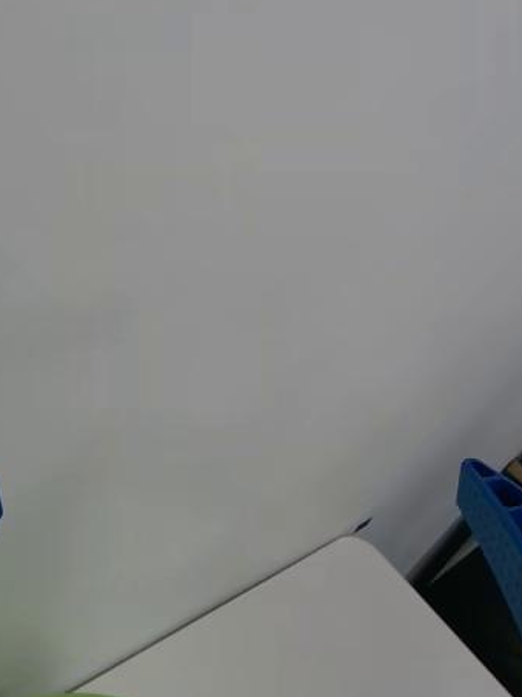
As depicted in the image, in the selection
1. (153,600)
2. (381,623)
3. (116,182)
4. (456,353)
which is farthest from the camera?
(381,623)

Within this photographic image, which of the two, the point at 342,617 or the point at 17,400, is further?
the point at 342,617

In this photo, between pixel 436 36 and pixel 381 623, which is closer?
pixel 436 36

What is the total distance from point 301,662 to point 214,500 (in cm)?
24.6

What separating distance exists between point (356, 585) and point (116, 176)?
1.974 ft

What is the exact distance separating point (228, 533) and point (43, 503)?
0.21 m

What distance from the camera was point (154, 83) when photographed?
0.20m

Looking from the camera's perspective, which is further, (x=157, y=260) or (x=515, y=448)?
(x=515, y=448)

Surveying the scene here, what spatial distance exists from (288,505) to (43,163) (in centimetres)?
41.9

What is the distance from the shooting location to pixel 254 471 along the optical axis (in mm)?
456

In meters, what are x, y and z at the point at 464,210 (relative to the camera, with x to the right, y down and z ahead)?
(0.136, -0.094, 0.407)

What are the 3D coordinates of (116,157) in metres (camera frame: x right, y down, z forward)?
(-0.052, -0.068, 0.210)

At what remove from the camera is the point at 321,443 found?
1.659ft

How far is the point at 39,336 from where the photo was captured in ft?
0.79

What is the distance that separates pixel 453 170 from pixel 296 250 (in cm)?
12.3

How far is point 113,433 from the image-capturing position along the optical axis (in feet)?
1.02

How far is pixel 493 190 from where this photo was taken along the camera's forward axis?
0.42 meters

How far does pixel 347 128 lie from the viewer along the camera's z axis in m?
0.28

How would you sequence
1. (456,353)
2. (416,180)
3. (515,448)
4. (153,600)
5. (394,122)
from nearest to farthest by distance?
(394,122)
(416,180)
(153,600)
(456,353)
(515,448)

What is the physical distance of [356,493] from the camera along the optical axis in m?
0.66

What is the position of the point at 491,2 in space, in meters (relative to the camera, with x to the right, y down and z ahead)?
(0.112, -0.168, 0.287)

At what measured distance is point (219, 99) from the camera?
222 millimetres

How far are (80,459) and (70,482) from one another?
1.6cm
